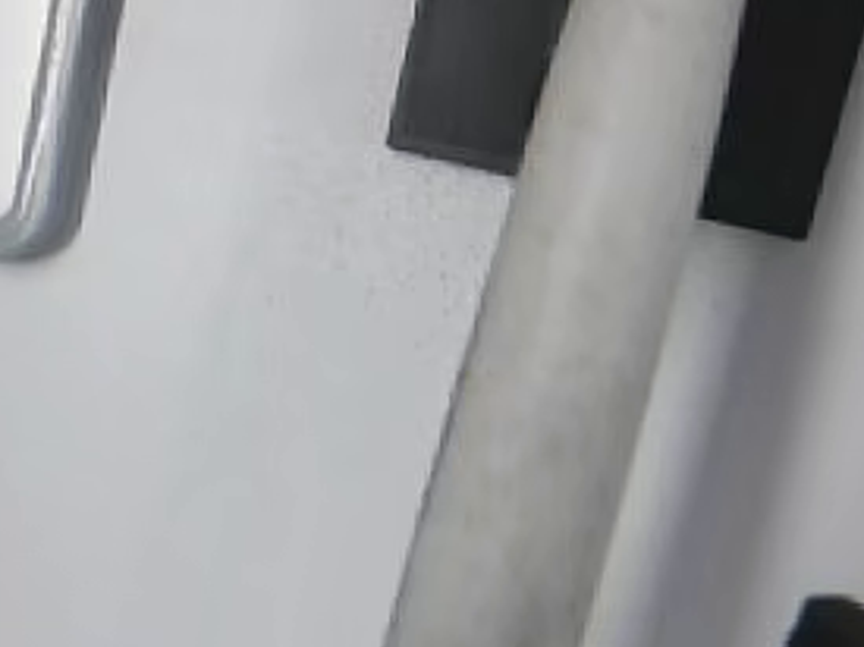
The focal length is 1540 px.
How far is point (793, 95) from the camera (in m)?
0.270
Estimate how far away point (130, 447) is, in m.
0.298
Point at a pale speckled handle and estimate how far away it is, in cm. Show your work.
Location: (523, 504)
Opposite edges: (495, 263), (667, 312)
Size in pixels = √((667 - 495)² + (312 - 263)²) = 179 px
Physical size ≈ 1.7 cm
Depth = focal length · physical size / size in pixels = 1540 · 1.7 / 179 = 14.6 cm
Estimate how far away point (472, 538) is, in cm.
14.4
